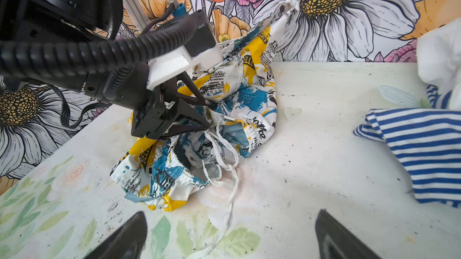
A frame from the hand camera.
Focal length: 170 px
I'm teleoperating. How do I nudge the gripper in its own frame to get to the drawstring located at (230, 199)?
right: 0.2 cm, down: 11.7 cm, forward: 11.2 cm
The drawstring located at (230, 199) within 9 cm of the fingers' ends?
no
